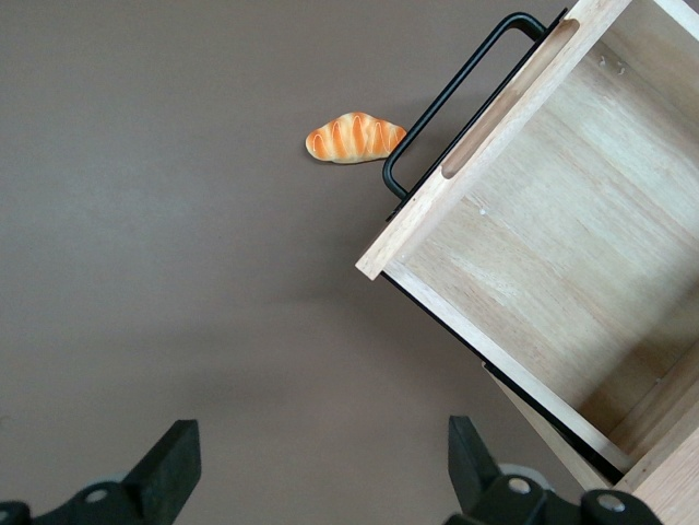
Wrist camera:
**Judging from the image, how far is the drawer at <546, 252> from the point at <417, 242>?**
12.4 cm

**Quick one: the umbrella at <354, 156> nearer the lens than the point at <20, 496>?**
This photo doesn't show any umbrella.

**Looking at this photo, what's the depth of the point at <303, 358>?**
61.3 cm

